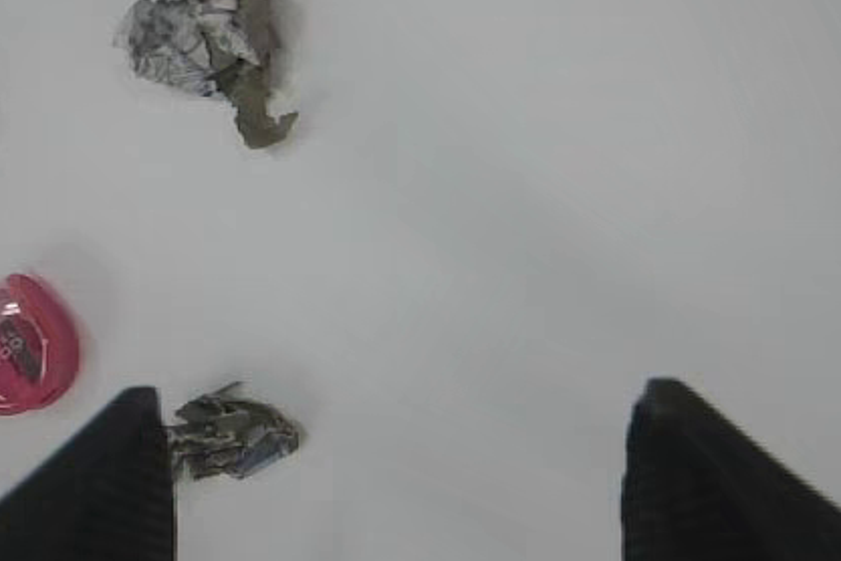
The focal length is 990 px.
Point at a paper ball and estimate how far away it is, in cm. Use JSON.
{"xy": [230, 434], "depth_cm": 29.9}
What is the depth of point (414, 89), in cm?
32.0
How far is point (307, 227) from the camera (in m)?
0.319
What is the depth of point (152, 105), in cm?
32.8
